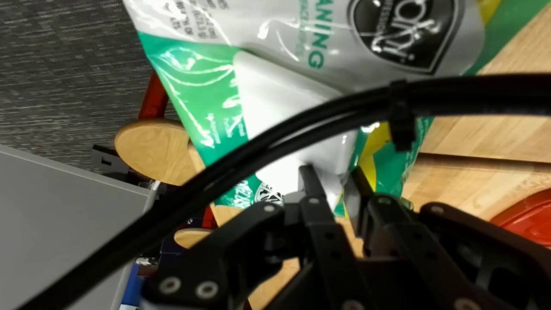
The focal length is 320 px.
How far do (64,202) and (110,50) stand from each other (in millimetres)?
1100

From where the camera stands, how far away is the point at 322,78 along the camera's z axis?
125mm

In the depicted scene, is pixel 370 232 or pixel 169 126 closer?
pixel 370 232

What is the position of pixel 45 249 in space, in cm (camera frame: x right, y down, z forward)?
(-129.6, 53.4, 177.8)

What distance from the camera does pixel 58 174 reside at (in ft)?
6.47

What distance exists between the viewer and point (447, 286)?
7.7 cm

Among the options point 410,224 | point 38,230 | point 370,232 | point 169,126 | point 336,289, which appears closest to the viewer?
point 336,289

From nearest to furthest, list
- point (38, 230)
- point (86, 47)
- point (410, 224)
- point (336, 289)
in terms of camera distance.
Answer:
1. point (336, 289)
2. point (410, 224)
3. point (86, 47)
4. point (38, 230)

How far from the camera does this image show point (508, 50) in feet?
0.55

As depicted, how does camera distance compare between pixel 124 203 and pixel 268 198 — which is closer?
pixel 268 198

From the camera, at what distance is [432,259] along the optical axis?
0.294 feet

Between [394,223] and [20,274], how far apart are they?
217.7cm

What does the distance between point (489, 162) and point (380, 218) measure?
192mm

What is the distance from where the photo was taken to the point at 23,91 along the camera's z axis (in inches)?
64.35

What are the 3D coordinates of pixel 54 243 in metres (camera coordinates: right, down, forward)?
(-1.268, 0.508, 1.815)

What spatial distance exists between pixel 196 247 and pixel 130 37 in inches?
55.56

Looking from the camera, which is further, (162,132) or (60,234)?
(60,234)

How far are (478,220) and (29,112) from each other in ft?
7.33

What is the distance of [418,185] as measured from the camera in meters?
0.29

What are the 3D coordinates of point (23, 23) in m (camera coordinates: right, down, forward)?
(-1.023, -0.535, 1.280)

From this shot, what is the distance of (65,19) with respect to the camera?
1.24m

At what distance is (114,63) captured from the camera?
4.657ft

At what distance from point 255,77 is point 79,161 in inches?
95.91
